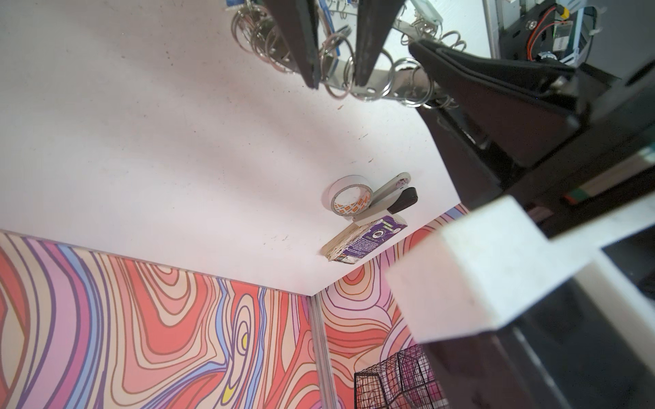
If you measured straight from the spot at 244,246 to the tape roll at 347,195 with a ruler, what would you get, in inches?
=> 10.5 in
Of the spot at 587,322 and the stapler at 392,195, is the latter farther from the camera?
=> yes
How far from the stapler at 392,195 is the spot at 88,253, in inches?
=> 23.8 in
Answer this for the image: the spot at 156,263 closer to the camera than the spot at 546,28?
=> no
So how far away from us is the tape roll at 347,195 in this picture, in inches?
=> 18.7 in
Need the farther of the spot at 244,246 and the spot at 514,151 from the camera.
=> the spot at 244,246
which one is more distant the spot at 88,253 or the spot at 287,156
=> the spot at 88,253
